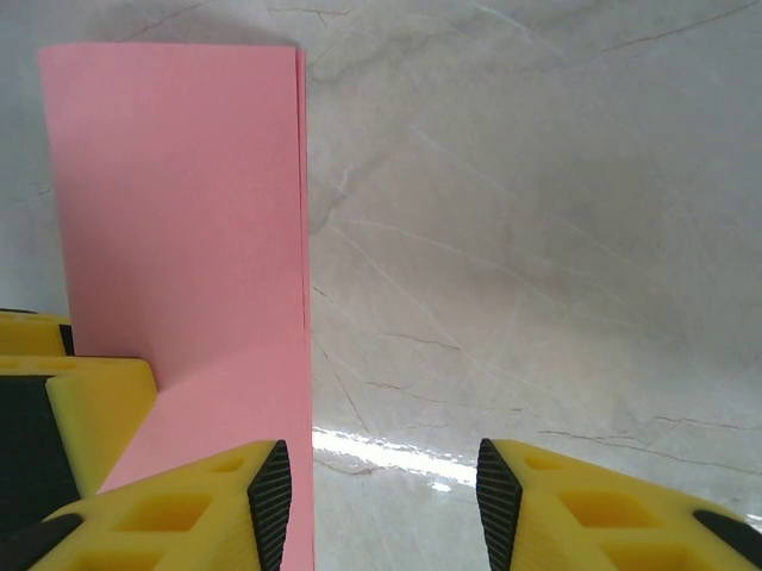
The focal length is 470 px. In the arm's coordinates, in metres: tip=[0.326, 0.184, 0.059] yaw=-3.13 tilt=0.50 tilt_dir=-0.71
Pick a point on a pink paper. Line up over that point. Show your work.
Pink paper: at (179, 148)
Going straight down, the gripper lands at: (445, 385)
Offset right in the image ≈ -0.085 m
Offset up in the image ≈ 0.072 m
Image right, in the arm's axes = (cos(yaw), sin(yaw)) = (cos(-3.13), sin(-3.13)) = (-1.000, -0.012)
Image up, in the arm's axes = (-sin(yaw), cos(yaw)) = (0.012, -1.000)
Move = offset right * image right + offset up * image up = -0.085 * (-1.000, -0.012) + 0.072 * (0.012, -1.000) = (0.086, -0.071) m
Goal = tip + move = (0.326, 0.184) + (0.086, -0.071) = (0.412, 0.113) m
Distance to move = sqrt(0.086^2 + (-0.071)^2) = 0.112 m
Already lined up (within 0.02 m)? 0.112 >= 0.02, so no
